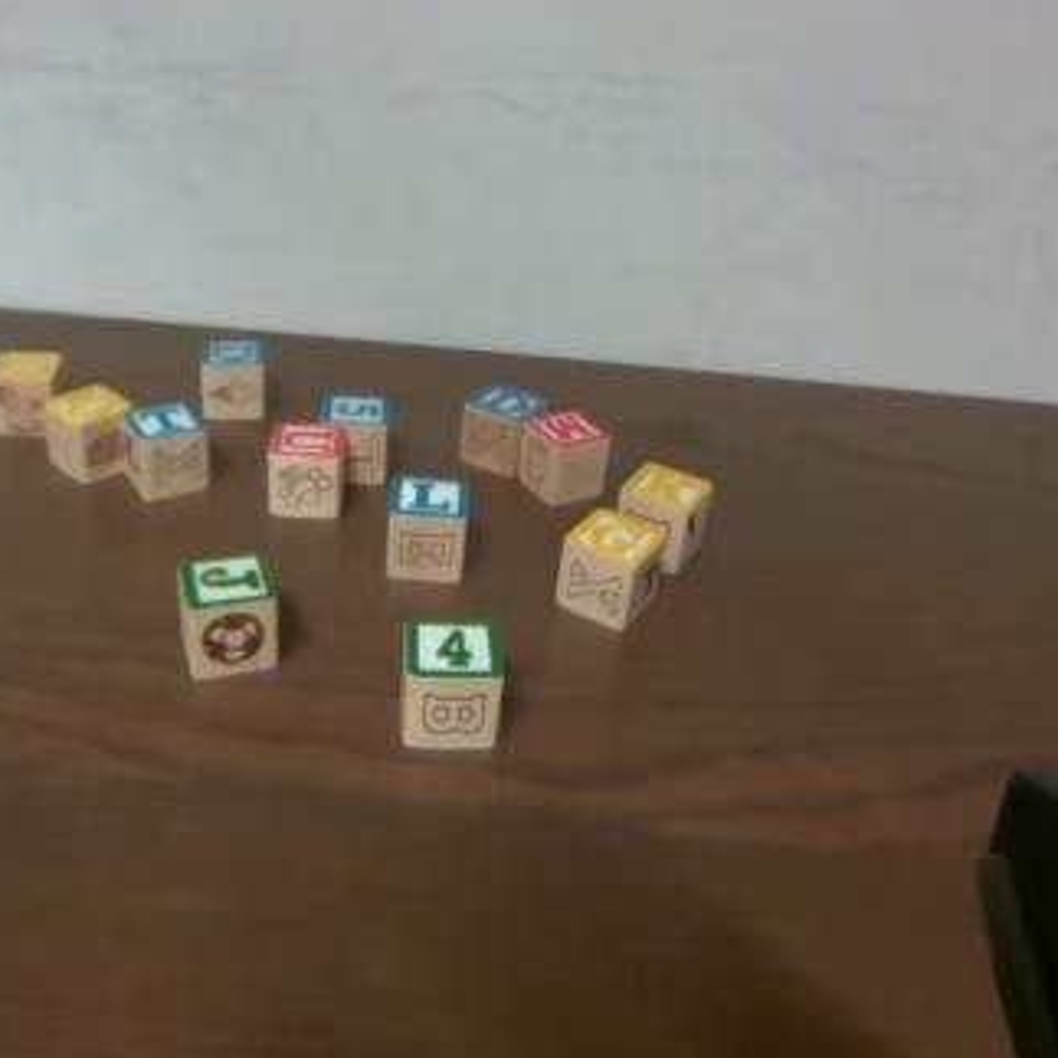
(1) Can you tell how far the block at 224,584 is from the camera (mm)?
Solution: 360
(2) Check whether the width of the block at 224,584 is under 10mm. Answer yes or no.
Solution: no
